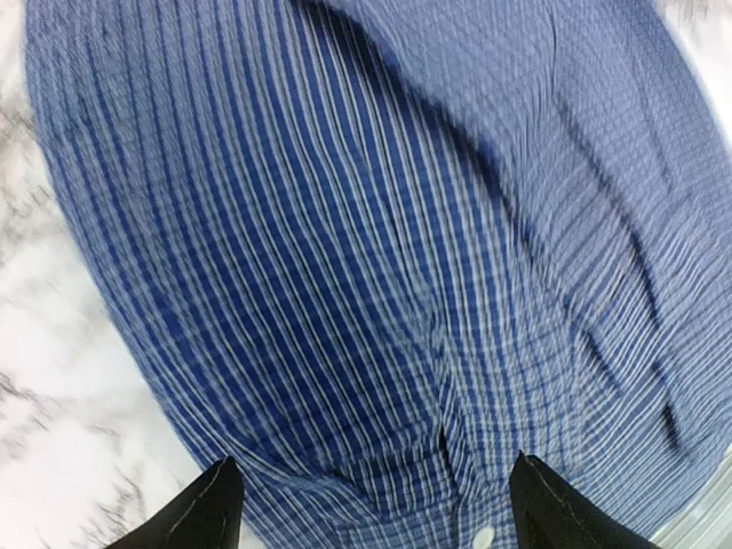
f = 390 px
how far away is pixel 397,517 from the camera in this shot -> 6 in
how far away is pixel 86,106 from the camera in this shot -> 5 in
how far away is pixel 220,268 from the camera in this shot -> 5 in
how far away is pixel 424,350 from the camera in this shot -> 6 in
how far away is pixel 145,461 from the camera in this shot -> 5 in
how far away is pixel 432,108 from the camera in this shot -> 5 in
